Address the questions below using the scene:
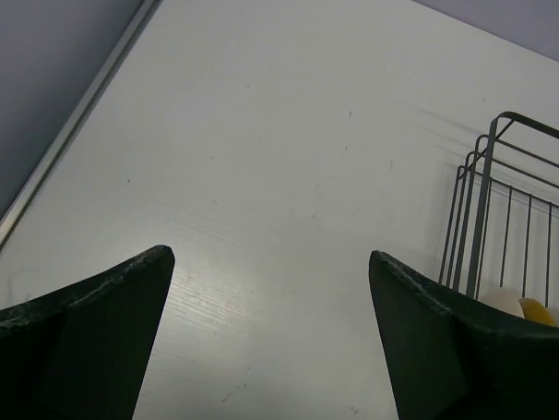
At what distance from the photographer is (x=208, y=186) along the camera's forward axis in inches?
16.48

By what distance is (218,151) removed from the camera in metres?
0.435

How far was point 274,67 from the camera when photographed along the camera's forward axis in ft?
1.618

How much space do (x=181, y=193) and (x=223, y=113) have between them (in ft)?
0.391

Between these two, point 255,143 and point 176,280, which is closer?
point 176,280

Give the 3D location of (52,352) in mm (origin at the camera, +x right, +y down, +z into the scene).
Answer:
(-48, 30, 75)

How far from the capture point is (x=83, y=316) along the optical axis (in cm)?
8.6

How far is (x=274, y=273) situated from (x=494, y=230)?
296mm

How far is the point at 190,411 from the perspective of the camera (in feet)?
1.115

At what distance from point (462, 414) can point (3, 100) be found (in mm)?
460

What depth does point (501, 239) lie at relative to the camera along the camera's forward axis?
18.12 inches

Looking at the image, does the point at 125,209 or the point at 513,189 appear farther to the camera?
the point at 513,189

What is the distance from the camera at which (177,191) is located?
1.346ft

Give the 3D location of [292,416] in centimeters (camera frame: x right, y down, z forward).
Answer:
(1.3, 20.5, 35.3)

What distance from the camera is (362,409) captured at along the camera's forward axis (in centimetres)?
36.6

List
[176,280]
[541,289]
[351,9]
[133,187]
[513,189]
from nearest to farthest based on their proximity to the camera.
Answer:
[176,280] → [133,187] → [541,289] → [513,189] → [351,9]

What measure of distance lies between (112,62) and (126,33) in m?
0.052

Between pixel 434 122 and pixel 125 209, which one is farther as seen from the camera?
pixel 434 122

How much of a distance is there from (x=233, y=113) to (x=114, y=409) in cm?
39.8

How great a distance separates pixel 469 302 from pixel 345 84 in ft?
1.510

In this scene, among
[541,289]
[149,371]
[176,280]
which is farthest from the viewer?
[541,289]

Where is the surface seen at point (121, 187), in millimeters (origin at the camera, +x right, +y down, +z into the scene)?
(-175, -24, 401)

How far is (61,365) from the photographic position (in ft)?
0.257
